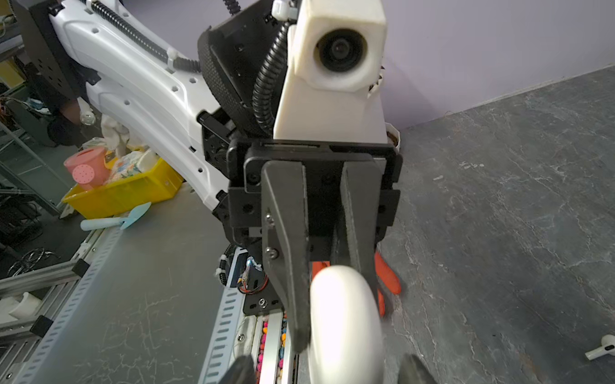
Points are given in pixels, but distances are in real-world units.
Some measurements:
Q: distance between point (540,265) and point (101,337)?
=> 664 mm
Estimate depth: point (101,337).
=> Approximately 535 mm.
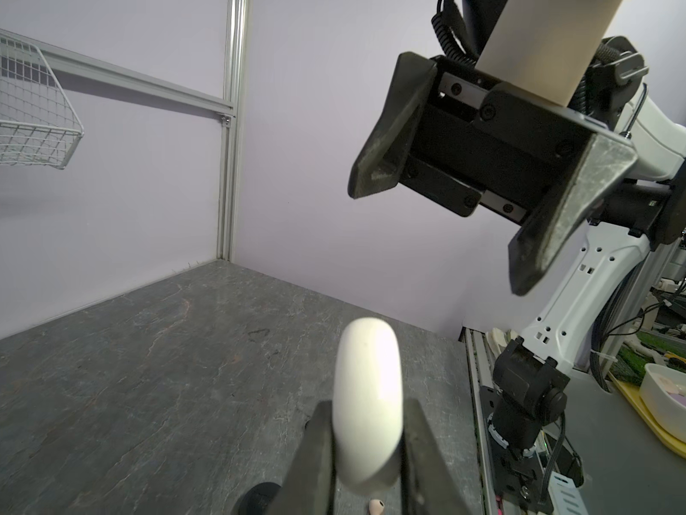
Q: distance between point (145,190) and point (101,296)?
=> 217 mm
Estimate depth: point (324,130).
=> Approximately 737 mm.
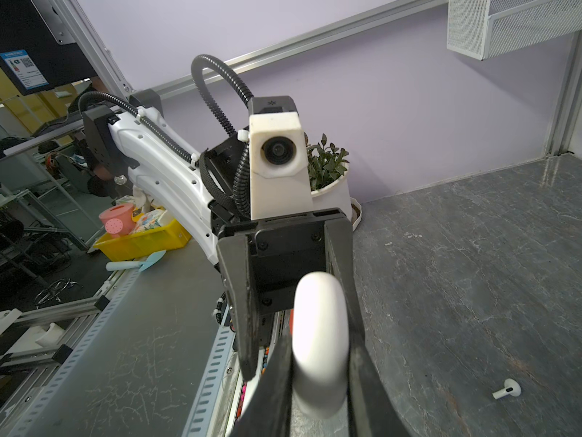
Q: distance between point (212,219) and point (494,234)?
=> 509 mm
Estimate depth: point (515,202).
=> Approximately 474 mm.
